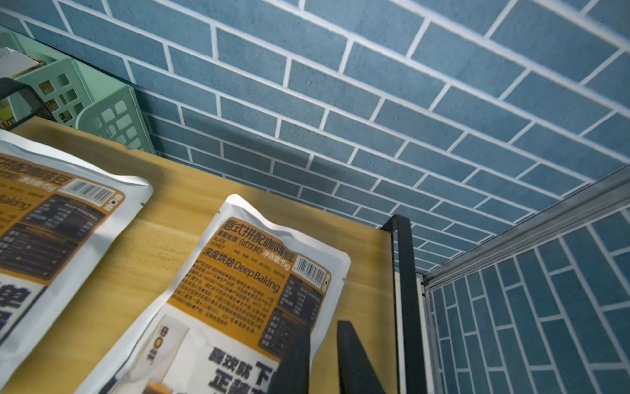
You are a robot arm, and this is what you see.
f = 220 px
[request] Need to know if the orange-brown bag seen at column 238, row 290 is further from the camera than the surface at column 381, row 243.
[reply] No.
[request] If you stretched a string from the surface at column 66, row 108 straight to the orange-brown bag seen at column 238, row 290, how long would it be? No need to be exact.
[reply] Somewhere around 16 in.
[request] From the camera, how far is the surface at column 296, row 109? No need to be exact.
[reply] Depth: 13 in.
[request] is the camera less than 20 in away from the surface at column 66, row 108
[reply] Yes.
